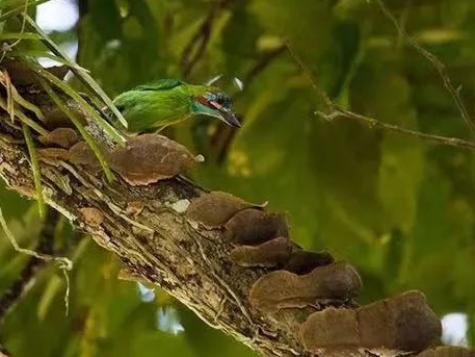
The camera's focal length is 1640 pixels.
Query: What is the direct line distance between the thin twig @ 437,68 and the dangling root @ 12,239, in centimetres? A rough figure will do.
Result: 35 centimetres
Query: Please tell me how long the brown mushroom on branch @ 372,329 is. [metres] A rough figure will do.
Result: 0.08 metres
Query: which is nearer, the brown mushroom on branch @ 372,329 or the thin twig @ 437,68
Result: the brown mushroom on branch
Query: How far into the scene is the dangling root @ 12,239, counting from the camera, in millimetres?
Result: 1062 millimetres
